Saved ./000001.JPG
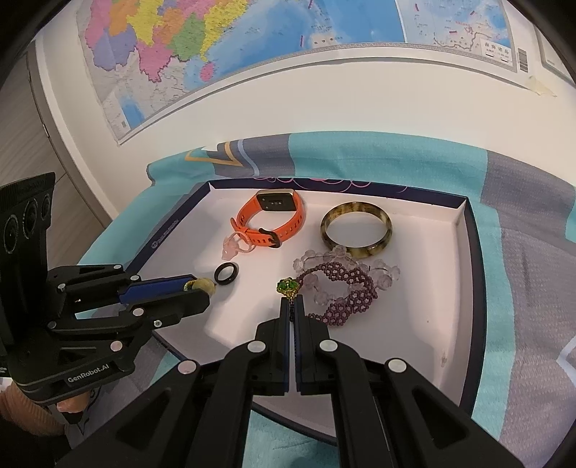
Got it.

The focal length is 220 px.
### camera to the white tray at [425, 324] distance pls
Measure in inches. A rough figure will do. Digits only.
5

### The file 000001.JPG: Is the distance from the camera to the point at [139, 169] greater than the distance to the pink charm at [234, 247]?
yes

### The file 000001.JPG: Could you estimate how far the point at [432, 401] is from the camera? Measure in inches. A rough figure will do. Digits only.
2

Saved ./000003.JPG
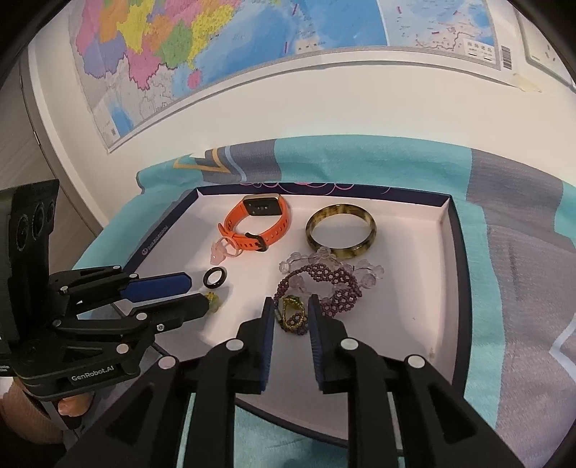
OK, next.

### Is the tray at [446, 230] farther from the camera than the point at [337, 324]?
yes

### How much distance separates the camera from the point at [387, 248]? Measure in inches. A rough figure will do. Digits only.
7

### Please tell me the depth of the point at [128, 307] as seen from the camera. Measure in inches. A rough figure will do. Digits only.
7

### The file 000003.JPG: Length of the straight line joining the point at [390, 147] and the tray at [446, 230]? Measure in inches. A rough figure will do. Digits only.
5

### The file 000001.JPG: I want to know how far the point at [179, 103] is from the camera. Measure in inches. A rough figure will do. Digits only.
12

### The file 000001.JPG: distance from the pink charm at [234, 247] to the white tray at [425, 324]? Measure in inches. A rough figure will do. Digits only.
7

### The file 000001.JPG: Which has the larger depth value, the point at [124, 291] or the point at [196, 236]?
point at [196, 236]

